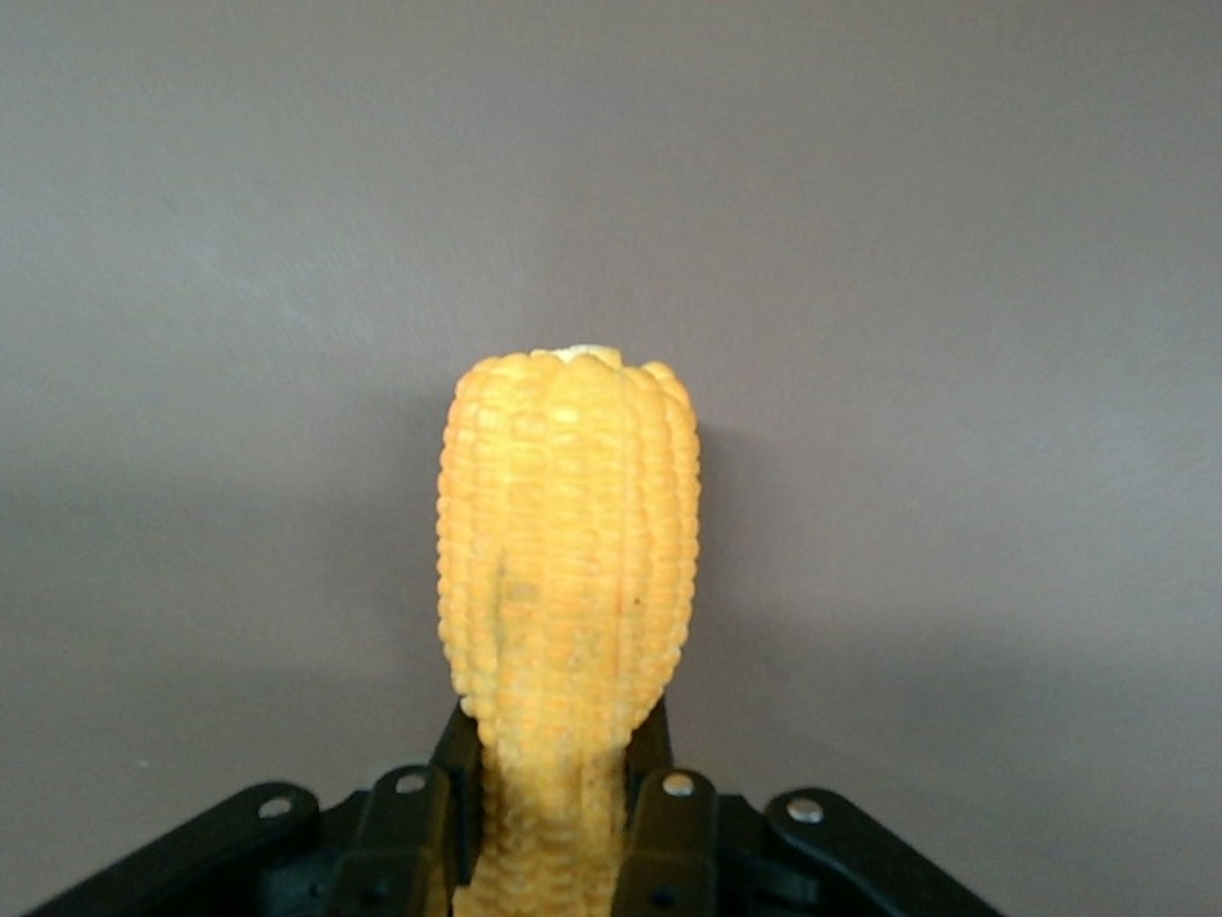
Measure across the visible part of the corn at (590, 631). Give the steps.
True span ≈ 4.5 cm
Edges: (440, 631), (686, 631)
Span in the image = 686 - 440 = 246 px
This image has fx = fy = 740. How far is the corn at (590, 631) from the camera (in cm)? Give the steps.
Depth = focal length * true span / span in the image = 740 * 4.5 / 246 = 13.5 cm
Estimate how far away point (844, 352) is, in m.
0.187
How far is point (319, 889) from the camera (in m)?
0.105
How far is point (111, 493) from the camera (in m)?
0.192
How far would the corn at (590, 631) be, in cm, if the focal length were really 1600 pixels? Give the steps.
Depth = focal length * true span / span in the image = 1600 * 4.5 / 246 = 29.3 cm
